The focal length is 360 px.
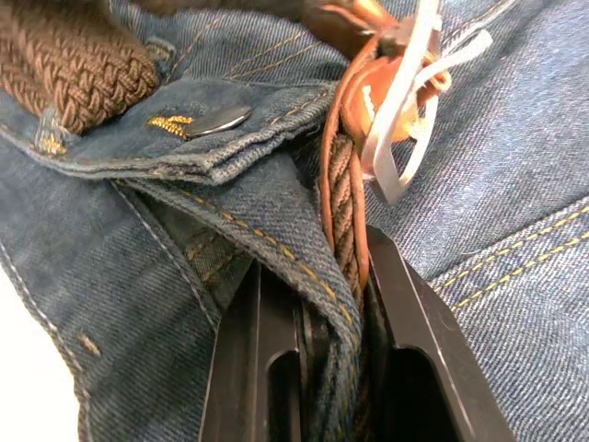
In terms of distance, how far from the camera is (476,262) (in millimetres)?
94

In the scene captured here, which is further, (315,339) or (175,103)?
(175,103)

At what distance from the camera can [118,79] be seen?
112mm

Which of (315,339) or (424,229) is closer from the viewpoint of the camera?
(315,339)

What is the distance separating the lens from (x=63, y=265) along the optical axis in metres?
0.104

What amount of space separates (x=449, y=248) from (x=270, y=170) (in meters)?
0.054

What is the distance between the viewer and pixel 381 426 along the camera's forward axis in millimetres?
62

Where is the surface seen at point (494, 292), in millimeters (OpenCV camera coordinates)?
(51, 19, 90)

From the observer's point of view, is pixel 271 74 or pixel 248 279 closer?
pixel 248 279

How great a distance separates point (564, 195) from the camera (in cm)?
9.9

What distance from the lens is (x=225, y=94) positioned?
9.9 cm

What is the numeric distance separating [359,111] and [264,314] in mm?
43

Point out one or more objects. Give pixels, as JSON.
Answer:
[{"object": "white tag", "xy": [404, 101]}]

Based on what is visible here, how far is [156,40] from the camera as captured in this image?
0.138 m

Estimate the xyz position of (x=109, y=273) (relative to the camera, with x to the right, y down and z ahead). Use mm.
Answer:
(-51, 16, 99)

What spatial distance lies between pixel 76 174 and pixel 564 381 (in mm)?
128

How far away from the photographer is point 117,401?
0.085 metres
